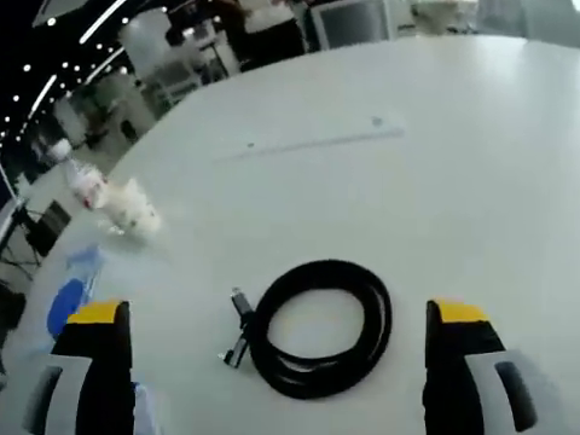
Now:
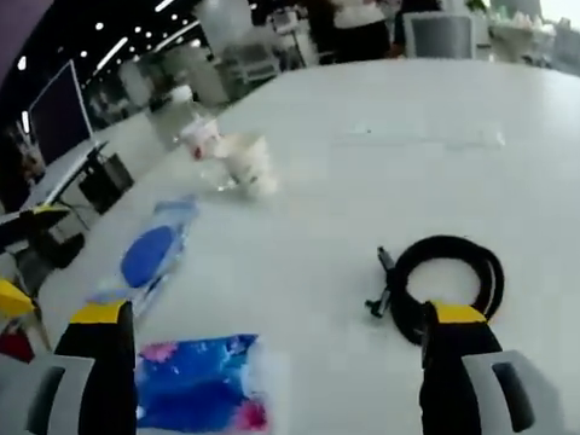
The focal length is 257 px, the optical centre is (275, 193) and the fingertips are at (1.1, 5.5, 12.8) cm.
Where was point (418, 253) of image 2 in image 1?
[285, 287]
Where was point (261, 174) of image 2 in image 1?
[140, 217]
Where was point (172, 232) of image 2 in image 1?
[81, 285]
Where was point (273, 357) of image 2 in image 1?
[157, 403]
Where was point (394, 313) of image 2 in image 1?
[256, 361]
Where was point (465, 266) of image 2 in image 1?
[346, 296]
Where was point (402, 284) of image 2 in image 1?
[264, 328]
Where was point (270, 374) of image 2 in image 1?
[154, 418]
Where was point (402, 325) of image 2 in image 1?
[265, 374]
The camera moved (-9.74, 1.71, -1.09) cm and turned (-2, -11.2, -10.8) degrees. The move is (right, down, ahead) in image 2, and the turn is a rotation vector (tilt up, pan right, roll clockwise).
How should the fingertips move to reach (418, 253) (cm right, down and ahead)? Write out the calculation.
In image 1: (285, 287)
Lens distortion: too large to triangulate
Depth by eye ≈ 19.9 cm
Right of the camera ≈ 12.8 cm
Down from the camera ≈ 5.3 cm
From the fingertips = (right, down, depth) - fingertips = (12.8, 5.3, 19.9) - (1.1, 5.5, 12.8) = (11.7, -0.2, 7.1) cm
If I closed now, would that point be between the fingertips? no
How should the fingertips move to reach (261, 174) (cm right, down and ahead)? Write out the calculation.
In image 1: (140, 217)
Lens distortion: too large to triangulate
Depth by eye ≈ 33.7 cm
Right of the camera = (x - centre x) × depth / focal length = (261 - 275) × 33.7 / 257 = -1.8 cm
Down from the camera = (y - centre y) × depth / focal length = (174 - 193) × 33.7 / 257 = -2.5 cm
From the fingertips = (right, down, depth) - fingertips = (-1.8, -2.5, 33.7) - (1.1, 5.5, 12.8) = (-2.9, -8.0, 20.9) cm
If I closed now, would that point be between the fingertips? no
